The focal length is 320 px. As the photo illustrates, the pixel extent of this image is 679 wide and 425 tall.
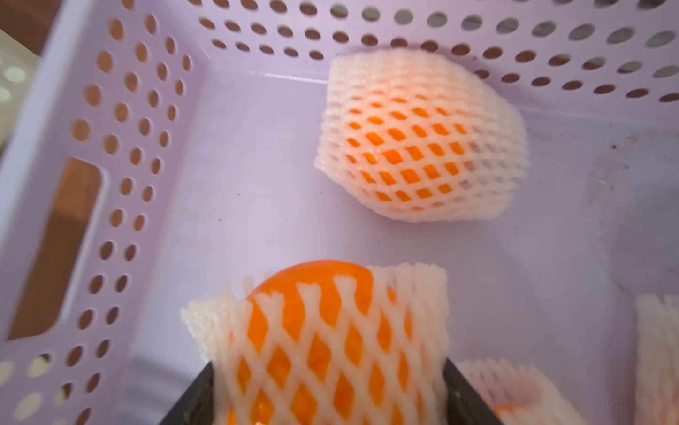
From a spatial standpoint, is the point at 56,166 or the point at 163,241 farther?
the point at 163,241

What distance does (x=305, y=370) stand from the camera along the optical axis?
0.226 feet

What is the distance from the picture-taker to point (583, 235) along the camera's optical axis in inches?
6.36

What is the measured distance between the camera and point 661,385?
0.435 ft

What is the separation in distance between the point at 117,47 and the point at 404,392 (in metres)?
0.164

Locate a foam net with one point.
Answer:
(330, 361)

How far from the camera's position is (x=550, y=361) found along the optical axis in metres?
0.154

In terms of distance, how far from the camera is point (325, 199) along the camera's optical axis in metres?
0.176

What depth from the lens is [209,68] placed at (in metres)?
0.188

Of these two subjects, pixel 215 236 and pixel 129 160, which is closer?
pixel 129 160

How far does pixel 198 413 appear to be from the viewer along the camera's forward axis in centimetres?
7.6

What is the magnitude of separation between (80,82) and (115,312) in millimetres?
103

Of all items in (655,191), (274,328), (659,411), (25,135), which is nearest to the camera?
(274,328)

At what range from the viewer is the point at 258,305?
0.247 feet

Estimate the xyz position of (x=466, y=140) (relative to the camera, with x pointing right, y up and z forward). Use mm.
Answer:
(53, 28, 132)

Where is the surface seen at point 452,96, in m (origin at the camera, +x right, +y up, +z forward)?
(0.048, 0.046, 0.134)

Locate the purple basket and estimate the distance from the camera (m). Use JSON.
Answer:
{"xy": [382, 9], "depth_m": 0.135}

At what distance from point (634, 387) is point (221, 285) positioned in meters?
0.202

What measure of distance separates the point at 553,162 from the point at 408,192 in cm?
8.6
